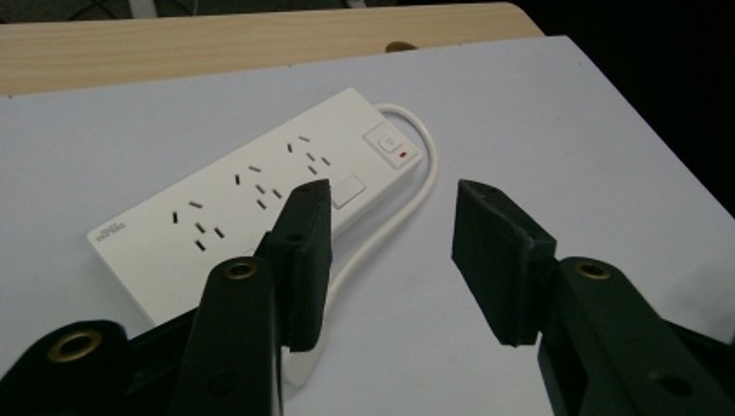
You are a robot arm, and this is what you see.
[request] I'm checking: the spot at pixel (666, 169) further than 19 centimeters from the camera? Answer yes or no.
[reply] yes
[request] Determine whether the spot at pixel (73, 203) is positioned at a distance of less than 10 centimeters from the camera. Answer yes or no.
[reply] no
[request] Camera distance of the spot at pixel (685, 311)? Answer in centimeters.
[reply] approximately 32.4 centimeters
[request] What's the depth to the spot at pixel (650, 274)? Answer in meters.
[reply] approximately 0.333 meters
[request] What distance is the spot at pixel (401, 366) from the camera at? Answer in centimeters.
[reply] approximately 23.5 centimeters
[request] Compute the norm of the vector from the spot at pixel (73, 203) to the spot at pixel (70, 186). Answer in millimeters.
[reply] approximately 13 millimeters
